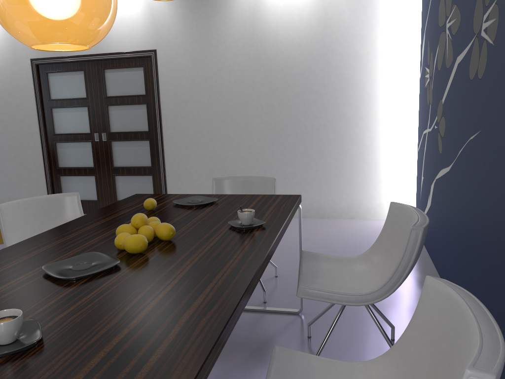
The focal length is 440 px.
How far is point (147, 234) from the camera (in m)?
1.812
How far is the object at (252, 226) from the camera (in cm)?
205.3
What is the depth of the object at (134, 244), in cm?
170.6
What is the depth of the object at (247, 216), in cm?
205.3
